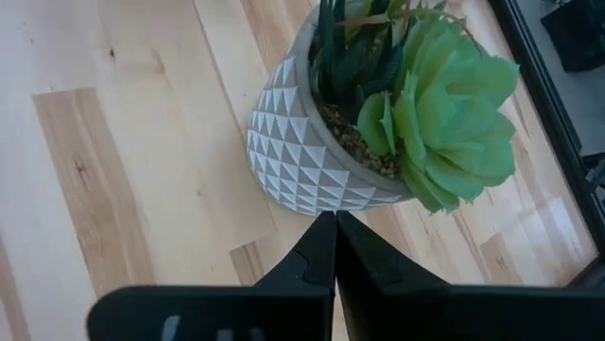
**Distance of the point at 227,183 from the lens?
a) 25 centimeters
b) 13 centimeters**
a

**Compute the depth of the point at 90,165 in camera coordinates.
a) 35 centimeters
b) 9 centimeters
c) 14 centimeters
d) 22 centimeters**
d

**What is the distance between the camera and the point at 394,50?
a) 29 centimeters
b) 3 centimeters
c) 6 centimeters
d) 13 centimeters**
d

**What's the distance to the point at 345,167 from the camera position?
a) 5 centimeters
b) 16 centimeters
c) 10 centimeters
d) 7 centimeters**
b

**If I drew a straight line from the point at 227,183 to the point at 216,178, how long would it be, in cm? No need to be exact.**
1 centimeter

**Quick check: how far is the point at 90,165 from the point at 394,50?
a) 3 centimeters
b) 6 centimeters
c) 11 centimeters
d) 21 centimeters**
d

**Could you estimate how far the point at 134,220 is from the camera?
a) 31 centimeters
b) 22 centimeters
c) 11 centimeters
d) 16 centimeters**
b

